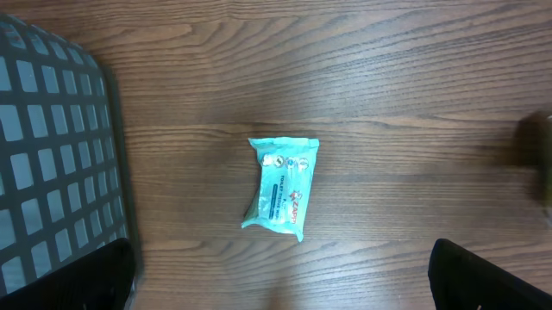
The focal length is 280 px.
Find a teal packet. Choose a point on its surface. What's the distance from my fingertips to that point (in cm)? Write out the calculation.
Where the fingertips would meet: pixel (275, 254), depth ≈ 9.5 cm
Teal packet: pixel (286, 154), depth ≈ 34.3 cm
Ahead = object depth − fingertip depth = 34.3 − 9.5 = 24.8 cm
Right of the fingertips ≈ 1.2 cm
Down from the fingertips ≈ -3.5 cm
Straight-line distance = √(ahead² + right² + down²) = √(24.8² + 1.2² + (-3.5)²) = 25.1 cm
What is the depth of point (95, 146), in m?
0.295
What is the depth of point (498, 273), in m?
0.068
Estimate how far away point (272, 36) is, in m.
0.333
